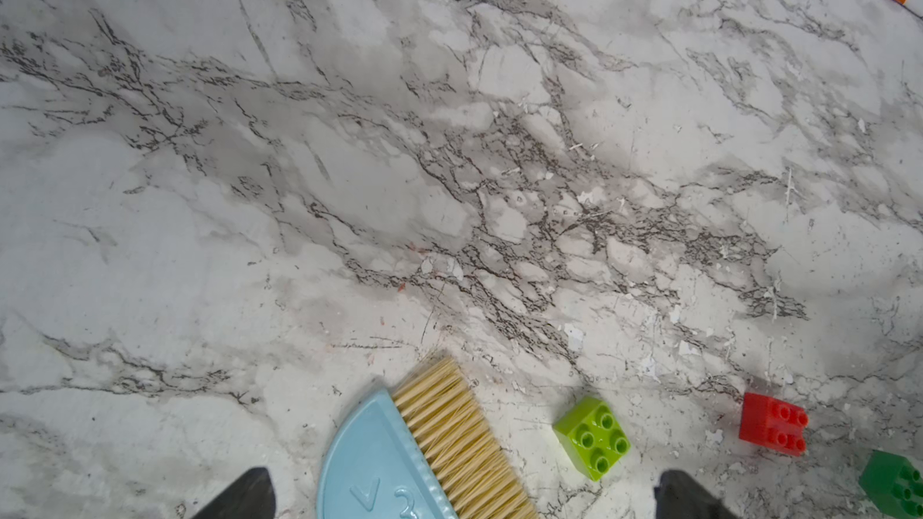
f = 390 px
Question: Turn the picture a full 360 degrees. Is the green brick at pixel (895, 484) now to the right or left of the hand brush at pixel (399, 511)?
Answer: right

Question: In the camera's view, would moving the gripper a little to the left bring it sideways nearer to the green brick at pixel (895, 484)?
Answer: no

